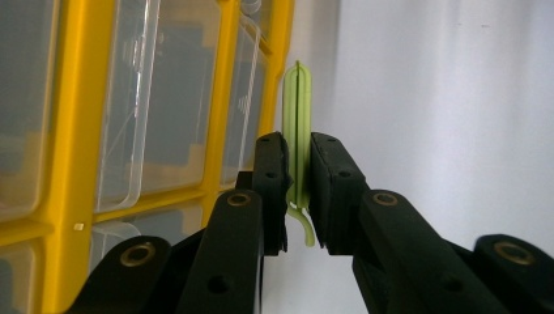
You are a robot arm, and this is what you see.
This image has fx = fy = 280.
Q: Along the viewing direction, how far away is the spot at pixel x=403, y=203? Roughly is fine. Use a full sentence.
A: The scene depth at the spot at pixel x=403, y=203 is 7 centimeters.
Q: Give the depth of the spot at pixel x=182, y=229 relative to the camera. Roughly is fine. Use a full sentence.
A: The distance between the lens and the spot at pixel x=182, y=229 is 17 centimeters.
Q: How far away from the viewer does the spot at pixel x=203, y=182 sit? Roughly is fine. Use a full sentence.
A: The scene depth at the spot at pixel x=203, y=182 is 18 centimeters.
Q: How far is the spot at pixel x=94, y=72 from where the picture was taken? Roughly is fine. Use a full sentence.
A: Relative to the camera, the spot at pixel x=94, y=72 sits at a depth of 10 centimeters.
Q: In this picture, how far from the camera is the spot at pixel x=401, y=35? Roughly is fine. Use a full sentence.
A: The spot at pixel x=401, y=35 has a depth from the camera of 26 centimeters.
